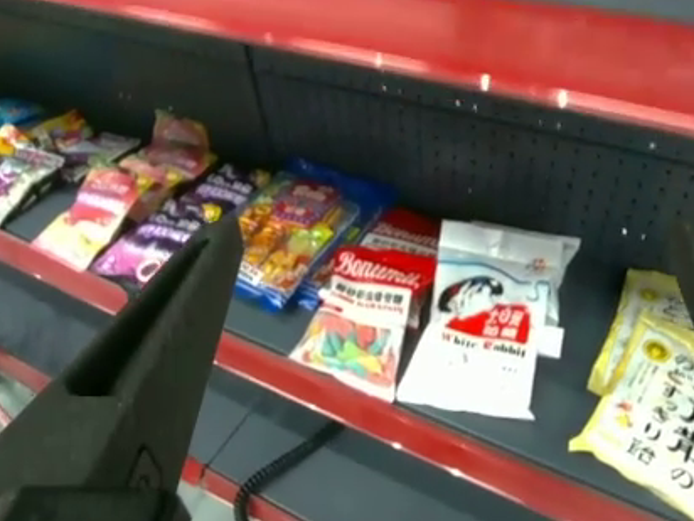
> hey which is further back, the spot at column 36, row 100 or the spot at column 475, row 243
the spot at column 36, row 100
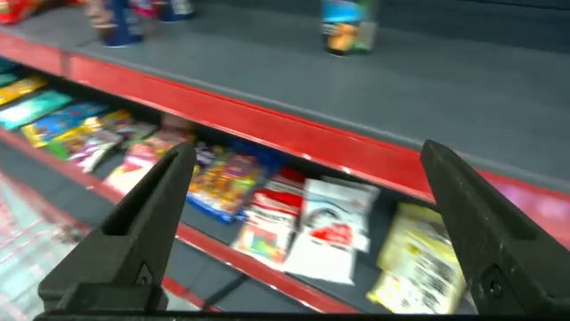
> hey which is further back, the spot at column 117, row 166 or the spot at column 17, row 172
the spot at column 17, row 172
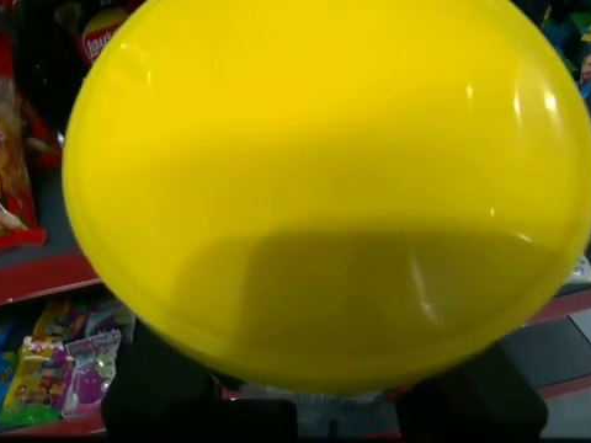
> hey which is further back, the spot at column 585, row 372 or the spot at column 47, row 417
the spot at column 585, row 372
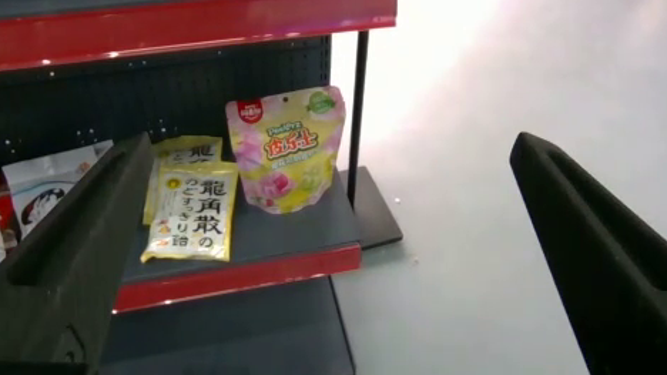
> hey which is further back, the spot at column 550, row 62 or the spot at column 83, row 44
the spot at column 550, row 62
